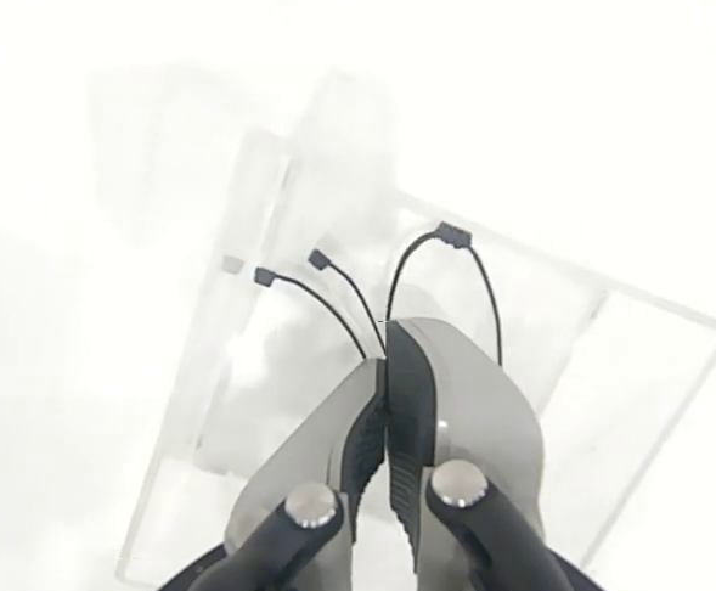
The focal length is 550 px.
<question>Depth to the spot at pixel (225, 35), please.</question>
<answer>Approximately 0.127 metres.</answer>
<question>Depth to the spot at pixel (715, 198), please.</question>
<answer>Approximately 0.134 metres.</answer>
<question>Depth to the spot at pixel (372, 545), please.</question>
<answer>Approximately 0.156 metres.</answer>
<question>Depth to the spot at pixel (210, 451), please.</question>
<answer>Approximately 0.150 metres.</answer>
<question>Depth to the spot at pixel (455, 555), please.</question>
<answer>Approximately 0.077 metres.</answer>
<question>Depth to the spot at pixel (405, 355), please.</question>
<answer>Approximately 0.113 metres.</answer>
